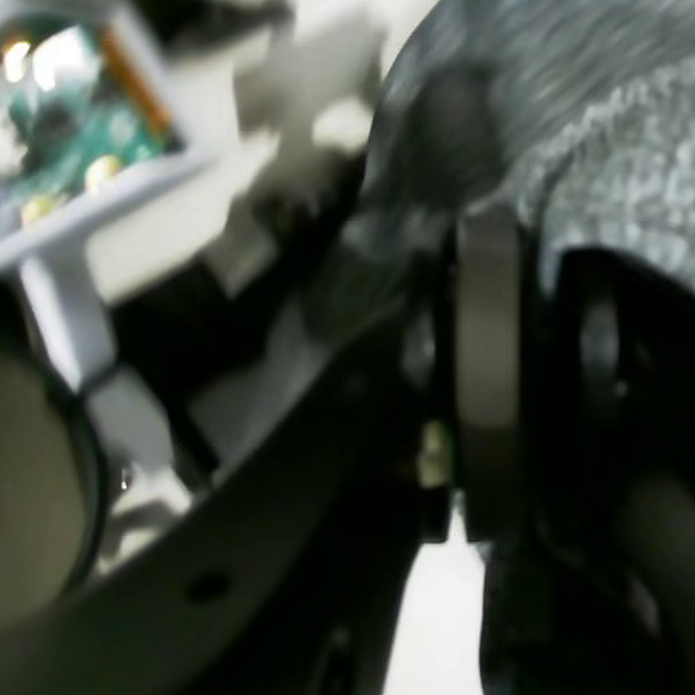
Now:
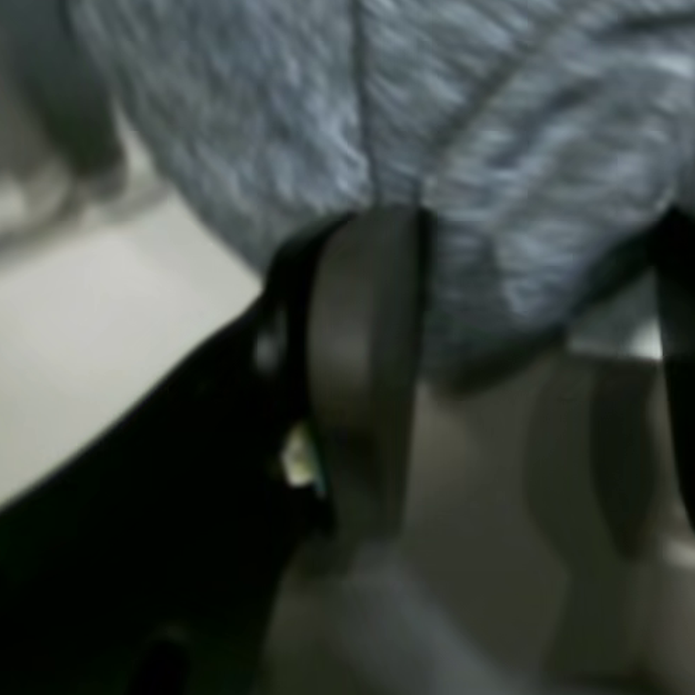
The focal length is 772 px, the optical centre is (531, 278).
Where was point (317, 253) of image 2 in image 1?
on the gripper
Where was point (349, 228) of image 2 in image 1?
on the gripper
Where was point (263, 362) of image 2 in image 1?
on the gripper
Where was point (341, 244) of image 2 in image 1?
on the gripper
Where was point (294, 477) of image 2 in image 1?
on the gripper
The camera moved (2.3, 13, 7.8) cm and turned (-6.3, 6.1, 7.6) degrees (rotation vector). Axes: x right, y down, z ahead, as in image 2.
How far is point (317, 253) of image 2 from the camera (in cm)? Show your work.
Same point in image 1: it moves with the camera, so can't triangulate
Depth ≈ 8.8 cm
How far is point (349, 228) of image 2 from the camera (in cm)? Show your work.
Same point in image 1: it moves with the camera, so can't triangulate
Depth ≈ 9.1 cm
